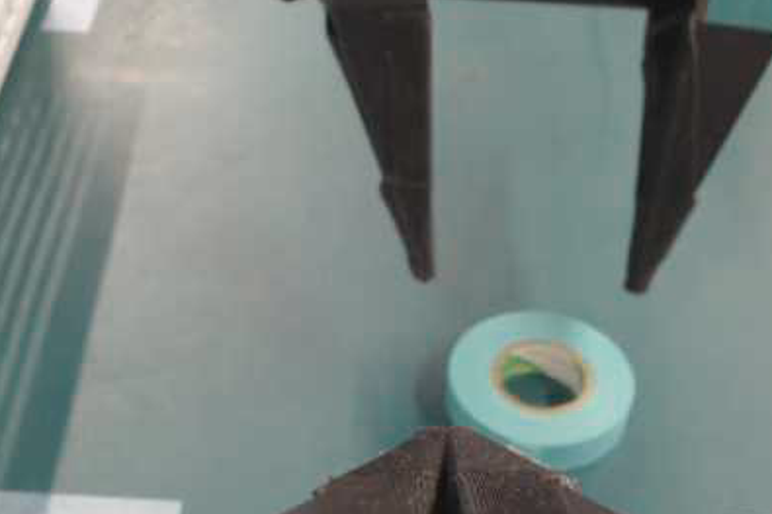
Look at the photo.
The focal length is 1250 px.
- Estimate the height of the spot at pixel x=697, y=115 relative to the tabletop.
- 11.1 cm
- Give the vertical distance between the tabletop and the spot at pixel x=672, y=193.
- 9.3 cm
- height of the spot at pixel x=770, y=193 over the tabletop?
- 0.0 cm
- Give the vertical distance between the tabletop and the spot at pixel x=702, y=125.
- 10.9 cm
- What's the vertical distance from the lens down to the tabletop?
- 26.8 cm
